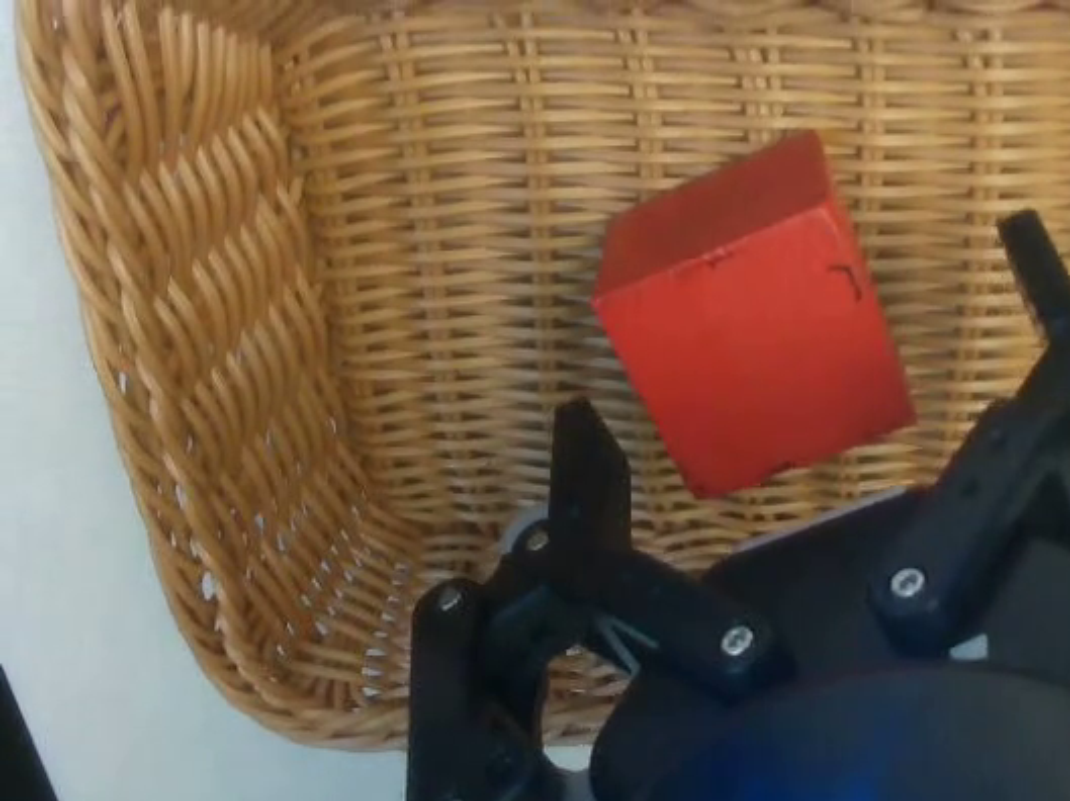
(1) Find the depth of the red cube.
a: 23.8 centimetres
b: 13.5 centimetres
Solution: a
(2) More than 7 centimetres wide: is that true of the red cube?
a: No
b: Yes
Solution: a
(3) Estimate the distance that separates the red cube at (755,342) and the wicker basket at (193,405).
a: 11.9 centimetres
b: 19.2 centimetres
Solution: a
